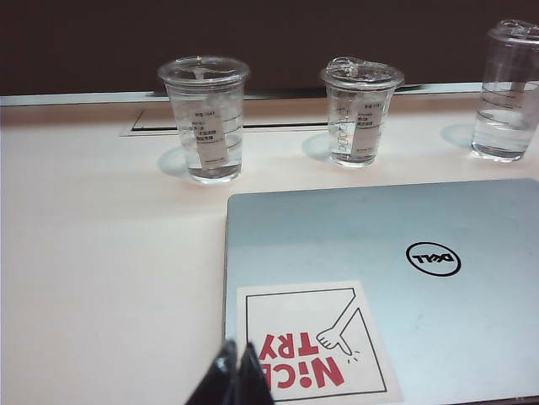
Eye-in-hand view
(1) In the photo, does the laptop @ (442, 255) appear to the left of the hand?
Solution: no
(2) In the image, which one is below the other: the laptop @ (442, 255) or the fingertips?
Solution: the fingertips
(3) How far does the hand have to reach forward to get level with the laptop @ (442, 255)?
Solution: approx. 18cm
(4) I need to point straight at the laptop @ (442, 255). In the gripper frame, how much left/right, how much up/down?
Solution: right by 14cm, down by 10cm
